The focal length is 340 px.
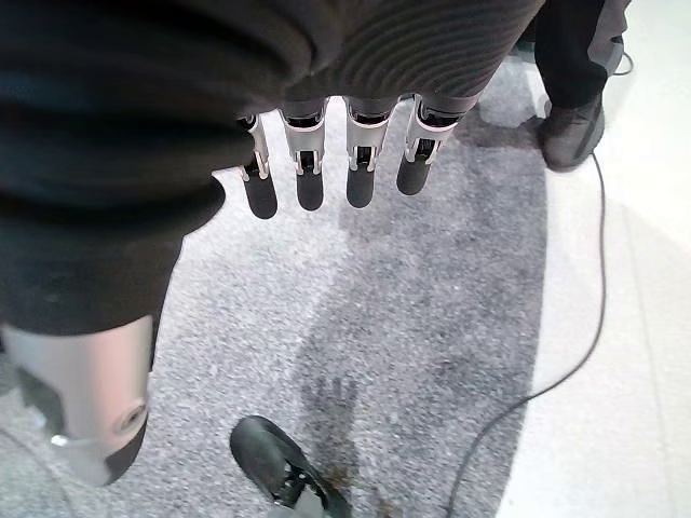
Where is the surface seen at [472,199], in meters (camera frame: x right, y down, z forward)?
(0.291, -0.164, 0.702)

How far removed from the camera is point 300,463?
0.462 meters

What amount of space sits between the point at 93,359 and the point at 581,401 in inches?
26.63

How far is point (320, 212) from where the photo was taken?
0.666 m

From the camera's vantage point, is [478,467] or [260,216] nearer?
[260,216]

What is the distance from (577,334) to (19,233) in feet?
2.365

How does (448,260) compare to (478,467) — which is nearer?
(478,467)

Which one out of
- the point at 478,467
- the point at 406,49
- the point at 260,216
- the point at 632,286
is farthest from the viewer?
the point at 632,286

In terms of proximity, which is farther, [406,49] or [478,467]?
[478,467]

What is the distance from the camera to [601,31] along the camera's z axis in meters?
0.591

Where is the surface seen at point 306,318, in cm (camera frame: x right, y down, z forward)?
(-4.1, 6.8, 57.7)

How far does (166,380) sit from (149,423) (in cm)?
6.2

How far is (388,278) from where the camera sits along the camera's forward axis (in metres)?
0.614

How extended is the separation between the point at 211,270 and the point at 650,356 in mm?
763

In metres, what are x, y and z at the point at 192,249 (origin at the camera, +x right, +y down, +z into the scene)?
(-0.248, -0.053, 0.616)

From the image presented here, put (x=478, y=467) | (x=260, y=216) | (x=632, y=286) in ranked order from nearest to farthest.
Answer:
1. (x=260, y=216)
2. (x=478, y=467)
3. (x=632, y=286)

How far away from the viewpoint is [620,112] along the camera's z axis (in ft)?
2.719

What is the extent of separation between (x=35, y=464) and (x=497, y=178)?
3.069ft

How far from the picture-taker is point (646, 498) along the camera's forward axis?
1.602ft

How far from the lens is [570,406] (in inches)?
21.20

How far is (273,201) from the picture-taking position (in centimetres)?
17.6

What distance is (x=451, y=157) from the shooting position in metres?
0.747

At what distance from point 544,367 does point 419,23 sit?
62.5cm
